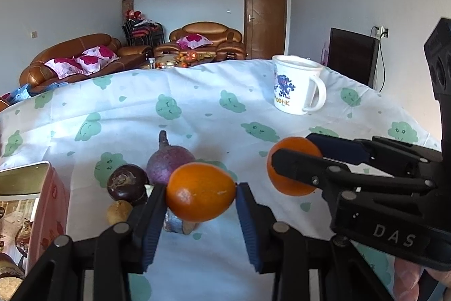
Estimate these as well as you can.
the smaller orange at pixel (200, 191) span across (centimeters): 3.8
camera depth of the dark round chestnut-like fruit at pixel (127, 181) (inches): 7.4
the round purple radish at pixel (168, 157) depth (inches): 7.4
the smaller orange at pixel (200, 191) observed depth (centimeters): 10.5
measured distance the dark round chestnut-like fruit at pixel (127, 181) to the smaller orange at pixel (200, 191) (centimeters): 10.9
